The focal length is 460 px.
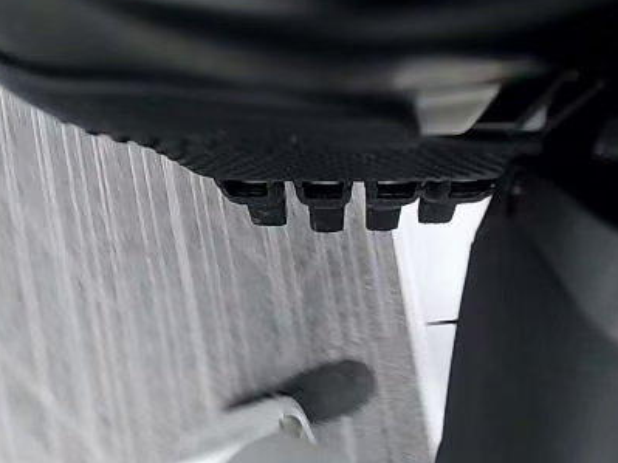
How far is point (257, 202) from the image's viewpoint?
5.04 inches

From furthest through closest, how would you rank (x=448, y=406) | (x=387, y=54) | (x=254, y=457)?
(x=254, y=457) > (x=448, y=406) > (x=387, y=54)

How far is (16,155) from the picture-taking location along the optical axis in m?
0.65

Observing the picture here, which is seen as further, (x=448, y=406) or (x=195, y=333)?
(x=195, y=333)

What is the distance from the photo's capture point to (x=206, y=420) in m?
0.56

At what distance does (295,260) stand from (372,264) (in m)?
0.10

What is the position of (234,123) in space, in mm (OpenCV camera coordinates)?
(-10, -14, 65)

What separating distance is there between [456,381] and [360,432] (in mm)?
543

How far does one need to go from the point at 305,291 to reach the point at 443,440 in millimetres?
515

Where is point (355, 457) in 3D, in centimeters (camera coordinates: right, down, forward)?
(5.9, 28.8, 54.9)

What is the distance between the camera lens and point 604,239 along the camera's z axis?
42mm

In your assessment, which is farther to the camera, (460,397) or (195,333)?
(195,333)

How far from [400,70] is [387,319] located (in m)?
0.55

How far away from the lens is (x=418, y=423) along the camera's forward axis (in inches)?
21.79

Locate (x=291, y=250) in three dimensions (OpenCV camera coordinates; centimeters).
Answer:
(-2.1, 2.5, 59.8)

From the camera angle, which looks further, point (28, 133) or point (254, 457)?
point (28, 133)

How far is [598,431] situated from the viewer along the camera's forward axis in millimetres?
43

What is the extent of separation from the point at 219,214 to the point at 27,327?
0.28 m

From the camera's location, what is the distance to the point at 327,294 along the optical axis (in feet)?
1.91

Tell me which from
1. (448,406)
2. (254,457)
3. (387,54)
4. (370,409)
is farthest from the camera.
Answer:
(370,409)

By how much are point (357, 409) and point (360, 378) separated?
0.131ft

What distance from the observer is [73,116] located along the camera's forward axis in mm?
67

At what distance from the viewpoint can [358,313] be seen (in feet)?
1.90
